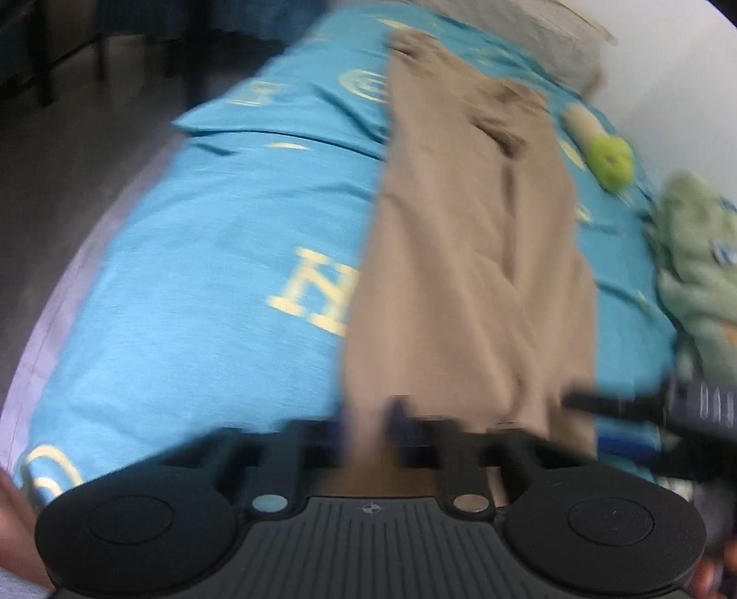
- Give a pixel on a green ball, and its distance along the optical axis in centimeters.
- (611, 161), 46.5 centimetres
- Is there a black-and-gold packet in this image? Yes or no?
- No.
